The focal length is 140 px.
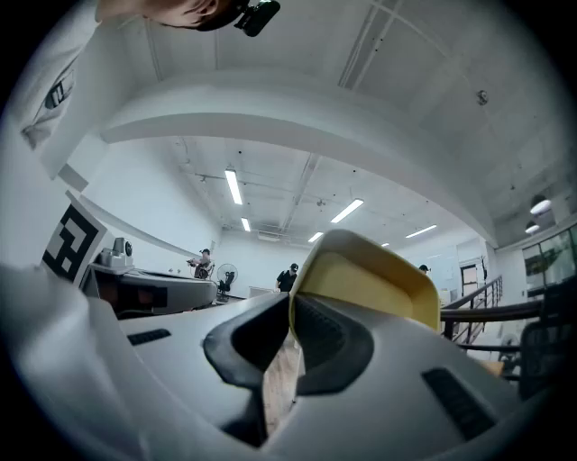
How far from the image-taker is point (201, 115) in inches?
29.24

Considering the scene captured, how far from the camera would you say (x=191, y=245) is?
3728mm

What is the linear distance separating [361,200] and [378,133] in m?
1.699

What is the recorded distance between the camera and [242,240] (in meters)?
5.995

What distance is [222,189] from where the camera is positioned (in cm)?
367.9

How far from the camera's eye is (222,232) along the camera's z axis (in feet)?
19.521

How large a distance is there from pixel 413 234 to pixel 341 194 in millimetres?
3151

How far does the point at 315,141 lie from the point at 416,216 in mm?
5546

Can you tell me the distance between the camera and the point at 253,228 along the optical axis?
5.781 meters

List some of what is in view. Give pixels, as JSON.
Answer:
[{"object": "container", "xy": [366, 283]}]

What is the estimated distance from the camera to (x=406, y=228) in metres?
4.993

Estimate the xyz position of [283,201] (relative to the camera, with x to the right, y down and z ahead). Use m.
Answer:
(-0.256, -0.751, 4.058)

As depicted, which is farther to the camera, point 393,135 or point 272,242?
point 272,242

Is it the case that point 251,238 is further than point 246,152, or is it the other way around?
point 251,238

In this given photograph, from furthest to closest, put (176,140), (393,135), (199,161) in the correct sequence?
(199,161) → (176,140) → (393,135)

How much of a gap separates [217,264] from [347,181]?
5.910m

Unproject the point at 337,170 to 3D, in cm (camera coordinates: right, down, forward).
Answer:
(105.6, -128.7, 294.4)

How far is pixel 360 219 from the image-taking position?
4964 millimetres
